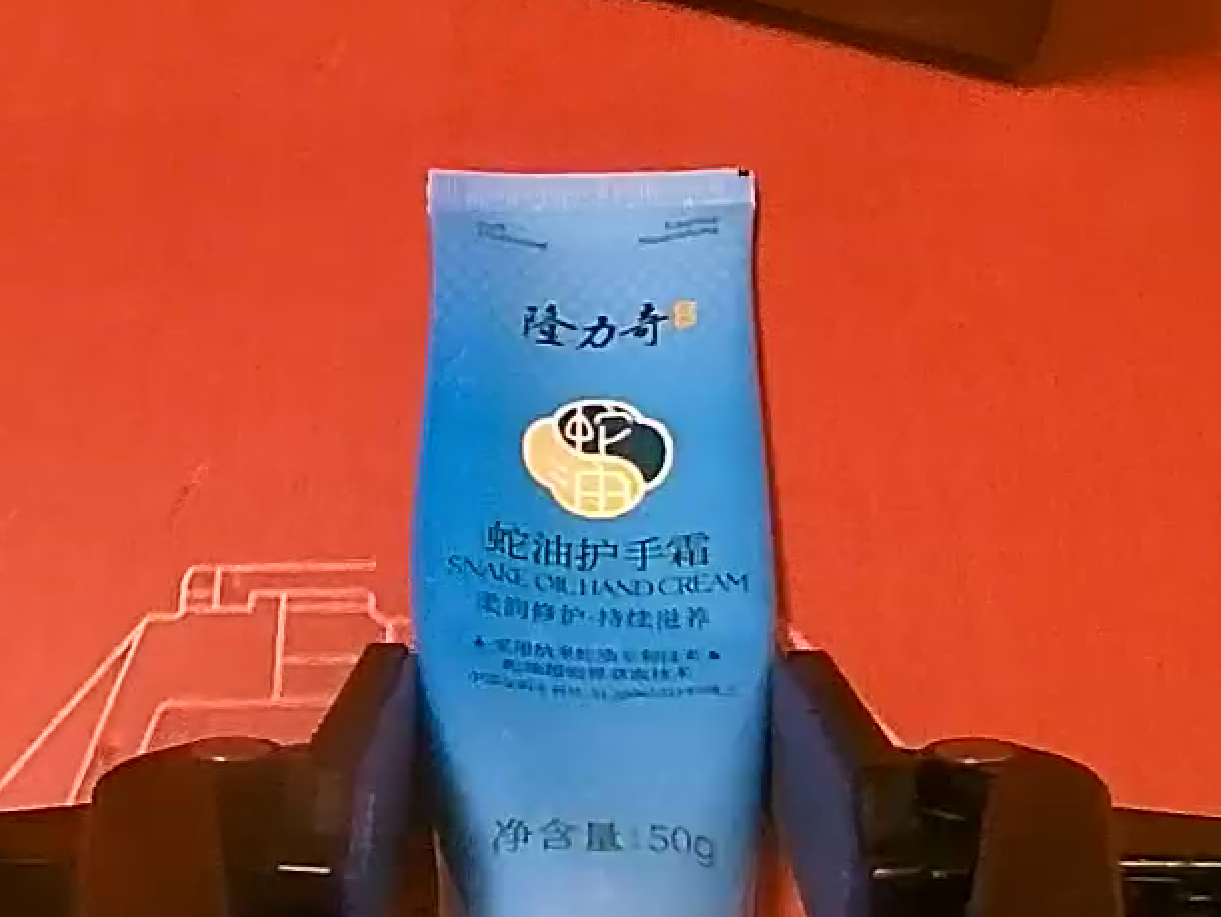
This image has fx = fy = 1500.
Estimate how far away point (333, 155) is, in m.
0.221
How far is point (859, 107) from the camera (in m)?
0.225
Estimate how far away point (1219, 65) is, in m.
0.231
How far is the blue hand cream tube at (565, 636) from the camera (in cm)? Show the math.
Actual size ≈ 3.5 cm
Edges: (417, 636), (773, 636)
Size in the image = 773 - 417 = 356 px
Depth = focal length * actual size / size in the image = 1500 * 3.5 / 356 = 14.7 cm
